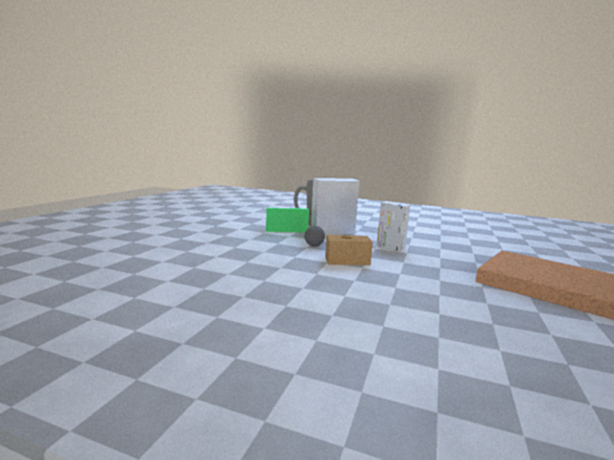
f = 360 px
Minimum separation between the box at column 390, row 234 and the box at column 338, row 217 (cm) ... 8
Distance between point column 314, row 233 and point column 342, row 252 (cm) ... 9
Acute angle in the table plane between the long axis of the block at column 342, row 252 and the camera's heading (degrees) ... 84
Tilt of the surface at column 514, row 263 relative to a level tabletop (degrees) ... 0
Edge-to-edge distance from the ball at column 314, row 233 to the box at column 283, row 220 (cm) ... 8
